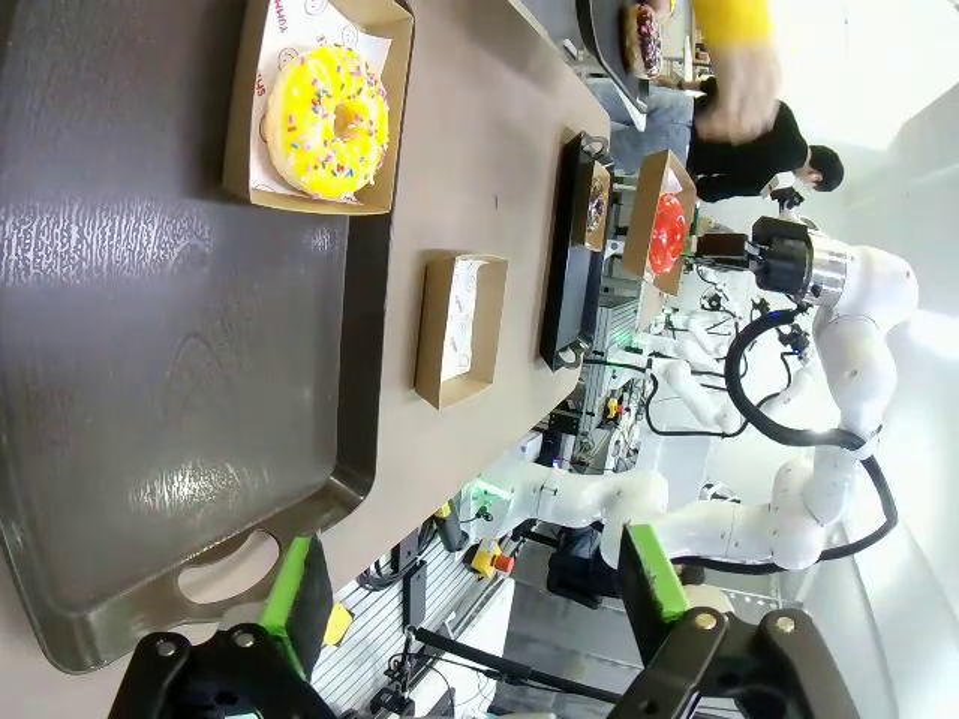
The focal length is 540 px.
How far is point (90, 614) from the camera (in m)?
0.21
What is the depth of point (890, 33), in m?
2.92
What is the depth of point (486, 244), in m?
0.59
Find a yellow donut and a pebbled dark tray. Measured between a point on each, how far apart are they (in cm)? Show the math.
Yellow donut: at (327, 111), depth ≈ 26.6 cm
Pebbled dark tray: at (577, 164), depth ≈ 80.0 cm
Gap in the image plane ≈ 29.6 cm
Depth gap = 80.0 - 26.6 = 53.4 cm
Distance = sqrt(gap in the image plane^2 + depth gap^2) = sqrt(29.6^2 + 53.4^2) = 61.1 cm
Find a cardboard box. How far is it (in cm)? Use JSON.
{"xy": [664, 173], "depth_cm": 49.9}
